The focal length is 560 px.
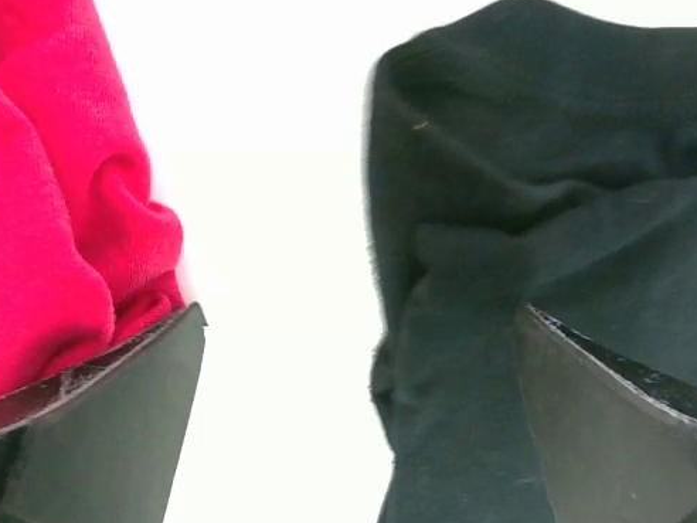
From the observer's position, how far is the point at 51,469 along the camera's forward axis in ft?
0.260

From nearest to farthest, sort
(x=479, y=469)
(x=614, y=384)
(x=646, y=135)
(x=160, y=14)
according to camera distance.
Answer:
1. (x=614, y=384)
2. (x=160, y=14)
3. (x=646, y=135)
4. (x=479, y=469)

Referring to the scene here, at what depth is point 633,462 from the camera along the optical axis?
0.083m

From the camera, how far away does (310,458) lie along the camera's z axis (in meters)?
0.183

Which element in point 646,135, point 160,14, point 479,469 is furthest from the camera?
point 479,469

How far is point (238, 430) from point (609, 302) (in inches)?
4.78

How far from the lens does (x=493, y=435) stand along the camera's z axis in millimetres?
185

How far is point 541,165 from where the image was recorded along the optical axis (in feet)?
0.510

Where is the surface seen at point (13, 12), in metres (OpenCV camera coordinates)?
(-0.073, -0.054, 0.120)

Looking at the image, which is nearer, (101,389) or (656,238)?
(101,389)

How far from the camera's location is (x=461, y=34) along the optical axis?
5.49 inches

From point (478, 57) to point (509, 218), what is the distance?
0.046m

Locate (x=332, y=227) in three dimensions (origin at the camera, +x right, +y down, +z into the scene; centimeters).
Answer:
(-0.4, -0.9, 15.3)

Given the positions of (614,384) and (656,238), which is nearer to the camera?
(614,384)

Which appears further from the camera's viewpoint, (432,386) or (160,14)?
(432,386)

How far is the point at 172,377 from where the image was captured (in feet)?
0.416

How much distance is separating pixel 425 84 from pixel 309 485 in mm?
133

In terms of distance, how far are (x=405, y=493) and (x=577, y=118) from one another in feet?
0.439

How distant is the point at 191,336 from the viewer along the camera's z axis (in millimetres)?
141

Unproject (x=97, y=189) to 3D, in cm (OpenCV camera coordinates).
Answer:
(-6.0, -1.7, 13.4)

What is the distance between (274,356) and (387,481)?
6.7 centimetres

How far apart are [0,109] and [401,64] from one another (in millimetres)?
94

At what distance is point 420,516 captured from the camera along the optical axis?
19.4 cm
